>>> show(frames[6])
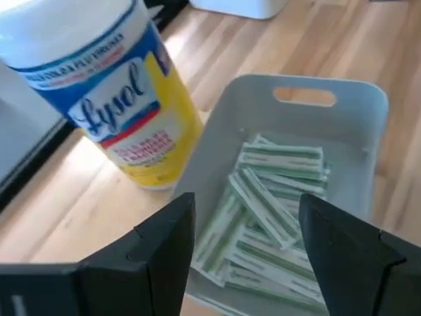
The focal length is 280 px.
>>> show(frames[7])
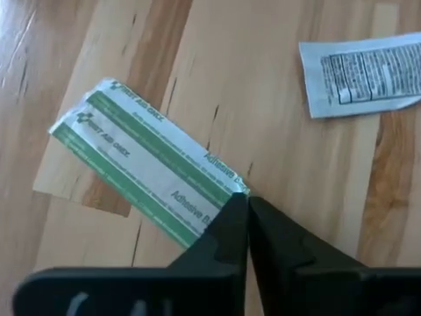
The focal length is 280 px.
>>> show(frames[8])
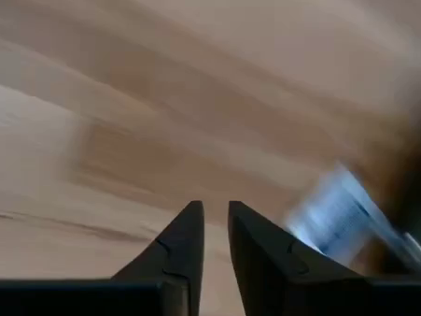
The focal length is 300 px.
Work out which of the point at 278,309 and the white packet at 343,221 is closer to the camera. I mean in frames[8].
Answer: The point at 278,309
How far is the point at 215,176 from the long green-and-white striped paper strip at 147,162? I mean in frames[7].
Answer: Approximately 25mm
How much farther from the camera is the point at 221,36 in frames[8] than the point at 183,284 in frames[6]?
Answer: 56mm
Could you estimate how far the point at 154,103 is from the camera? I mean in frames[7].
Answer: Approximately 105mm
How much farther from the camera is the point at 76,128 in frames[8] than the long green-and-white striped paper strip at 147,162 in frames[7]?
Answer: 33mm
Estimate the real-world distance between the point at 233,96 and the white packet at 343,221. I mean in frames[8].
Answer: Approximately 109mm
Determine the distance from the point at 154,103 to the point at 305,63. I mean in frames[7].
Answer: Approximately 55mm
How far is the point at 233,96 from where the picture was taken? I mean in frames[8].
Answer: Approximately 153mm
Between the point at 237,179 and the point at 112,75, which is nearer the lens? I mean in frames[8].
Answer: The point at 112,75
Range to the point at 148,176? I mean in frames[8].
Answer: Approximately 151mm
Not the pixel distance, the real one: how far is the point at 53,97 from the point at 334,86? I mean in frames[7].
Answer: Approximately 104mm
